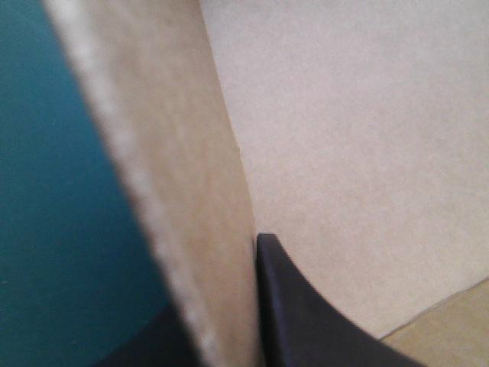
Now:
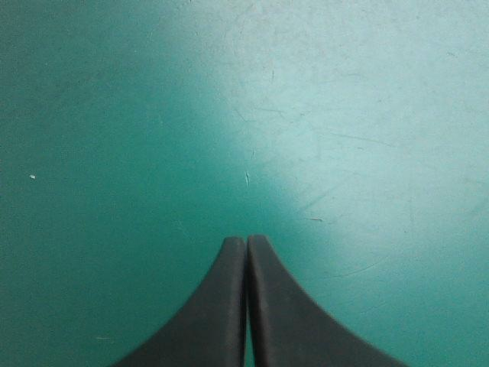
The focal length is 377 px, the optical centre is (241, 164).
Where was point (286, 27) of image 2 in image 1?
out of view
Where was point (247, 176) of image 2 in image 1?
out of view
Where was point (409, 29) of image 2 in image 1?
out of view
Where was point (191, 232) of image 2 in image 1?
out of view
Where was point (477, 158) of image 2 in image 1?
out of view
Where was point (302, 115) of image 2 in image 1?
out of view
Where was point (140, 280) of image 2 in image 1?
out of view
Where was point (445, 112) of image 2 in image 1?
out of view
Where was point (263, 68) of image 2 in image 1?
out of view
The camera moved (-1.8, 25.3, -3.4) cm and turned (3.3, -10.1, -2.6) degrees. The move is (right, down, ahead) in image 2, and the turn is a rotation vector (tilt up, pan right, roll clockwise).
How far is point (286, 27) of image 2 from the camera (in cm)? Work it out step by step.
In image 1: out of view, so can't triangulate
Depth ≈ 23.7 cm
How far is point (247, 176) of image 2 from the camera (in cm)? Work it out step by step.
In image 1: out of view, so can't triangulate
Depth ≈ 23.7 cm
